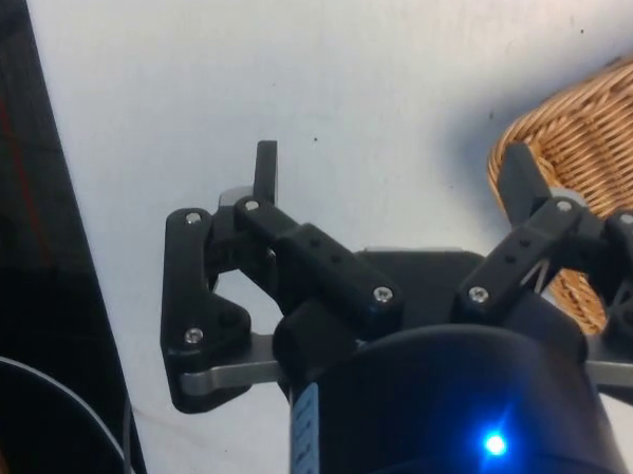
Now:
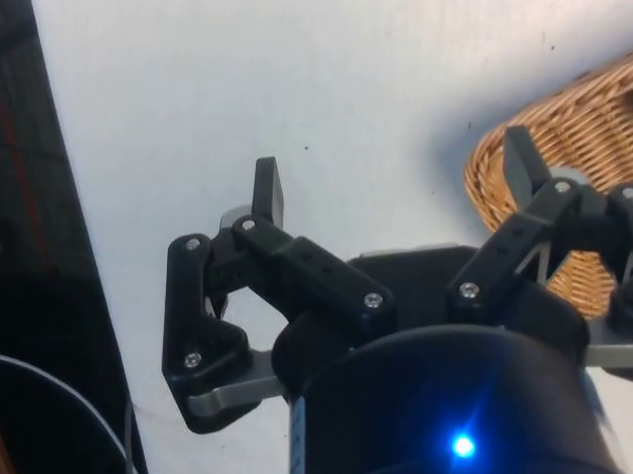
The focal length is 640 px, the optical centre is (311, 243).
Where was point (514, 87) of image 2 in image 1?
[539, 73]
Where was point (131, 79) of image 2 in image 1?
[129, 65]
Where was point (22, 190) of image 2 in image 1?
[20, 183]
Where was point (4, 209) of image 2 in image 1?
[2, 203]
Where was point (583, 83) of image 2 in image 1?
[617, 70]
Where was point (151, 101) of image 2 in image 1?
[150, 89]
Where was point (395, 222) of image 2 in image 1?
[409, 218]
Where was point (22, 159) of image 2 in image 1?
[20, 152]
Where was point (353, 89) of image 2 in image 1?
[366, 76]
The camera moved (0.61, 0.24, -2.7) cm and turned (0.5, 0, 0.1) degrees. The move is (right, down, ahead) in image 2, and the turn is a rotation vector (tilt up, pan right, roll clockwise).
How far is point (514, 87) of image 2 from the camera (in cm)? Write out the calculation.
In image 1: (539, 73)
Lens distortion: small
Corrected for the turn = (539, 73) rotated by (-0.5, 0, -0.1) degrees = (538, 79)
Disparity in x = 538 - 514 = 24 px
Pixels from centre = 538 - 311 = 227 px
Depth = (focal length * move right - pixels from centre * move ahead) / disparity = (640 * 0.61 - 227 * (-2.7)) / 24 = (390.4 - (-612.9)) / 24 = 1003.3 / 24 = 41.8 cm
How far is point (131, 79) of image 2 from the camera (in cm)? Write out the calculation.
In image 1: (129, 65)
Lens distortion: small
Corrected for the turn = (129, 65) rotated by (-0.5, 0, -0.1) degrees = (129, 71)
Disparity in y = 71 - 79 = -8 px, too small to triangulate
Estimated depth ~ 45.1 cm
